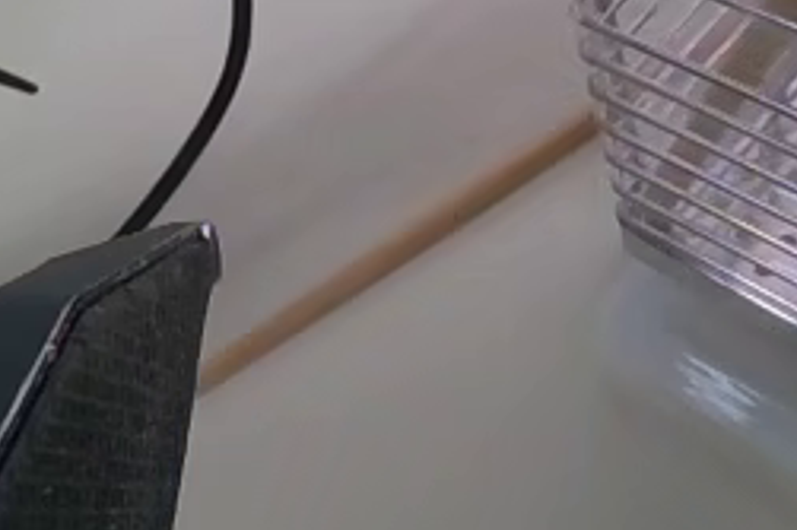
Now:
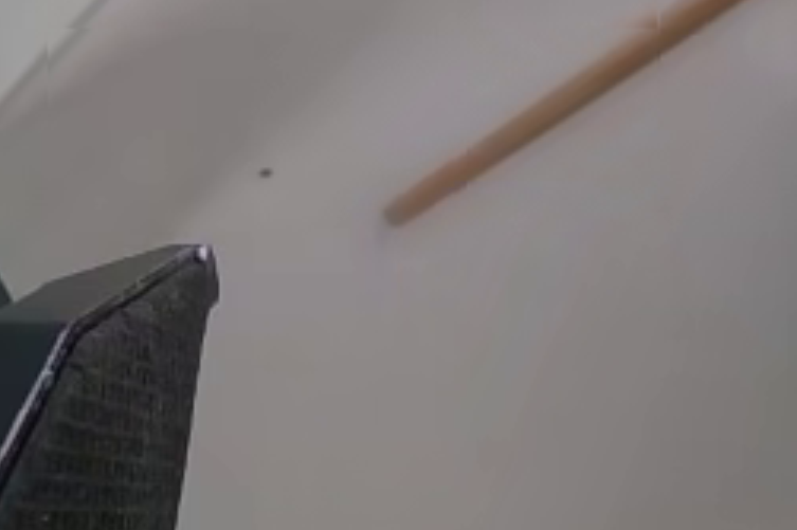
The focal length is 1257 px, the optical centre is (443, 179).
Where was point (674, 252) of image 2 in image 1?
[458, 430]
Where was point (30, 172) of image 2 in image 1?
out of view
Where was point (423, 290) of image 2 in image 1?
[212, 463]
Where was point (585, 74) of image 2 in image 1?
[383, 248]
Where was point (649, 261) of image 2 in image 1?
[433, 439]
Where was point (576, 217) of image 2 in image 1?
[366, 392]
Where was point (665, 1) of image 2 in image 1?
[463, 178]
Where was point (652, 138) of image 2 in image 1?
[443, 314]
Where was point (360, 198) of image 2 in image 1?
hidden
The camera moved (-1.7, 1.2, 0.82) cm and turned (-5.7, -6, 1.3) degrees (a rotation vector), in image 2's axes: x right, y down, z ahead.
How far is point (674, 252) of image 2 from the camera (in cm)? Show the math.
In image 1: (458, 430)
Lens distortion: small
With the camera's turn undone = (458, 430) rotated by (5.7, 6, -1.3) degrees = (593, 301)
Disparity in x = 593 - 674 = -81 px
Pixels from centre = 593 - 443 = 150 px
Depth = (focal length * move right - pixels from centre * move ahead) / disparity = (1257 * (-1.7) - 150 * 0.82) / (-81) = (-2136.9 - 123) / (-81) = -2259.9 / (-81) = 27.9 cm
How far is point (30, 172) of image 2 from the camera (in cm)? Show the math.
In image 1: out of view, so can't triangulate
Depth ~ 35.6 cm
